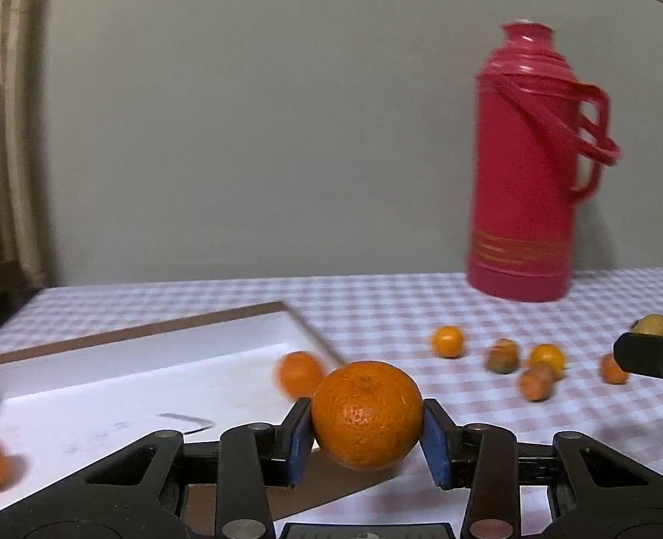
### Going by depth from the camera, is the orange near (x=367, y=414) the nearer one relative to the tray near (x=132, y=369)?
yes

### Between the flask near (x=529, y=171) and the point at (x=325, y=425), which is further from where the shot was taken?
the flask near (x=529, y=171)

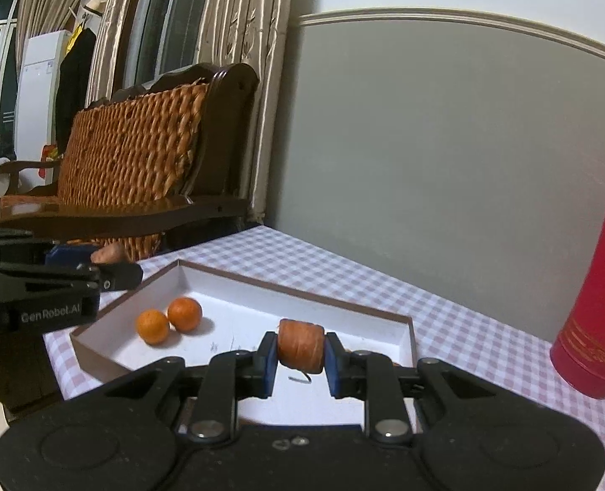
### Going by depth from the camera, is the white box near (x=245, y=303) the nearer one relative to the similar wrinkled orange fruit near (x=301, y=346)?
no

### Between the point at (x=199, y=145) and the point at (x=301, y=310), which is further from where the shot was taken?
the point at (x=199, y=145)

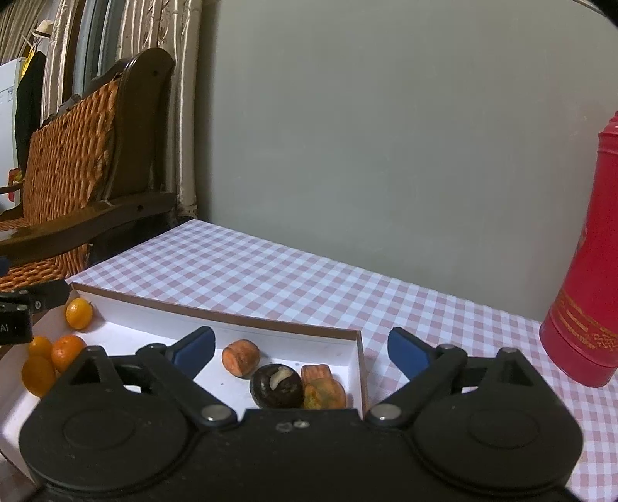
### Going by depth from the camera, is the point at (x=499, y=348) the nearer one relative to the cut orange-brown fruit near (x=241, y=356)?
no

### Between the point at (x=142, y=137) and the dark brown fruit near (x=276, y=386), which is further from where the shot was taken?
the point at (x=142, y=137)

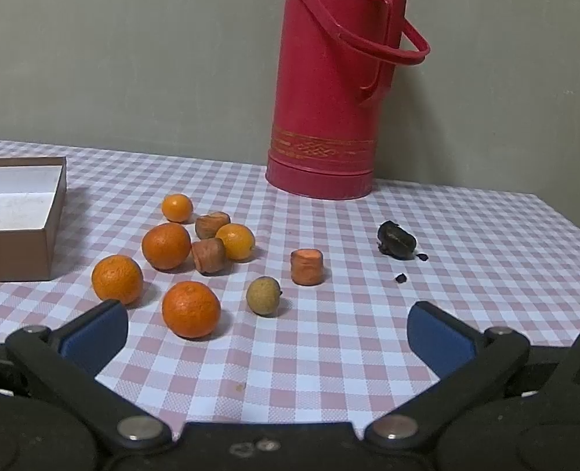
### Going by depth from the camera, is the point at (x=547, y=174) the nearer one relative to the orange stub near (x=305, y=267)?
no

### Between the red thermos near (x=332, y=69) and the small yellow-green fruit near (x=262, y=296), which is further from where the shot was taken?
the red thermos

